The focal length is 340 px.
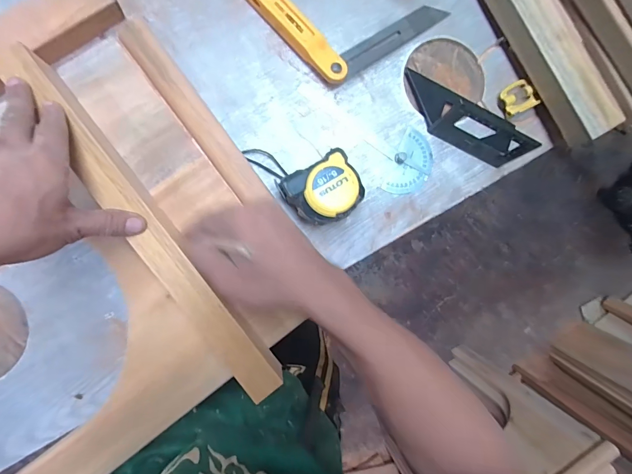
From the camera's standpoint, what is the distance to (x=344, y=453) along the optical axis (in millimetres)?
1293

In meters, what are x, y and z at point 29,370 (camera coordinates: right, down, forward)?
(-0.318, 0.148, 0.381)

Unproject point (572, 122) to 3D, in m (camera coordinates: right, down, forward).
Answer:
(0.317, -0.142, 0.424)

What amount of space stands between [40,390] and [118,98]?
1.091ft

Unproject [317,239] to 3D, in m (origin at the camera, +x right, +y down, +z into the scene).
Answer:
(0.002, 0.003, 0.428)

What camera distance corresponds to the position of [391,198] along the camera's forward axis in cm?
44.1

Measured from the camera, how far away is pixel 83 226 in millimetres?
278

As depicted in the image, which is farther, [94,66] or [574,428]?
[574,428]

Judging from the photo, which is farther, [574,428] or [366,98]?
[574,428]

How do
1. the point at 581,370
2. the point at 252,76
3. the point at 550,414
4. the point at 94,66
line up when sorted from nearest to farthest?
the point at 94,66
the point at 252,76
the point at 550,414
the point at 581,370

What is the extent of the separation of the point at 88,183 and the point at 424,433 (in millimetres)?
364

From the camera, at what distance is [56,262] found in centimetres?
38.8

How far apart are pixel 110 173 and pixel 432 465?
37.8cm

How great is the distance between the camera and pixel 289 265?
0.27 metres

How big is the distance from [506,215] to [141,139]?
1427mm

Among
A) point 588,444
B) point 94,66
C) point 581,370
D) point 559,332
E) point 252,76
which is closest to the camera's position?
point 94,66

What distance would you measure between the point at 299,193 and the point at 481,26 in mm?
349

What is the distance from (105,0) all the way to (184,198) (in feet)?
0.75

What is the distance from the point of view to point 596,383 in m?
1.17

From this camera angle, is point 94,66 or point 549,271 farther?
point 549,271

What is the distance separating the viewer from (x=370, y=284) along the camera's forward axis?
4.446 feet

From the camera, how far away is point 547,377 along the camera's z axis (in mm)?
1296

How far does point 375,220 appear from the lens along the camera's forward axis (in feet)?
1.44
